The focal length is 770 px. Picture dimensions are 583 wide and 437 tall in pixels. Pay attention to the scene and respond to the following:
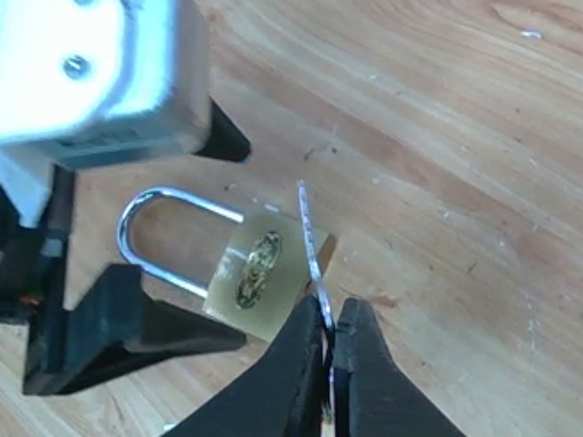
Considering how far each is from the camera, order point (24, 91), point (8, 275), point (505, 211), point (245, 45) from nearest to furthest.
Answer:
1. point (24, 91)
2. point (8, 275)
3. point (505, 211)
4. point (245, 45)

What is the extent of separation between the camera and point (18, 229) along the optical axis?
0.23 metres

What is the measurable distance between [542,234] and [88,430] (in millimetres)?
237

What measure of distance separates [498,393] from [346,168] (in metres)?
0.13

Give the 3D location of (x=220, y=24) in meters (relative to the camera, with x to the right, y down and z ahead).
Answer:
(-0.038, -0.109, 0.436)

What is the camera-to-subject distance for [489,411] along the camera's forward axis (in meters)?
0.31

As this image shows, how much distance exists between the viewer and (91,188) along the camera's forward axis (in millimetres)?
433

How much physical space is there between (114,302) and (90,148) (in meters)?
0.05

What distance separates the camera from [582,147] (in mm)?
334

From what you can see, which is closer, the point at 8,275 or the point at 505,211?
the point at 8,275

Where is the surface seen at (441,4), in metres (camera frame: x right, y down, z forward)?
(0.077, -0.109, 0.385)

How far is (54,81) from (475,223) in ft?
0.71

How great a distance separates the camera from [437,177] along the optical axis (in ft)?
1.17

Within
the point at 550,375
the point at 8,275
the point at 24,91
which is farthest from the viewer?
the point at 550,375

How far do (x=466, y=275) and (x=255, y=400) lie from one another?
25.6 cm

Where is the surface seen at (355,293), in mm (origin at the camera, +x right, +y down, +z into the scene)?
(31, 34, 354)

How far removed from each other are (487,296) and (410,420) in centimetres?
25.4

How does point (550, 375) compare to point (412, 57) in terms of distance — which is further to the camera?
point (412, 57)

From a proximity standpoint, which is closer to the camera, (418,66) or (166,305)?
(166,305)

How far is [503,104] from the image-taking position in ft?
1.17

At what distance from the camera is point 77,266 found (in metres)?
0.42

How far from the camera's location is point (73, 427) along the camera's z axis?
38.9cm

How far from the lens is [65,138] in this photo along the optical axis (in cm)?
18.0
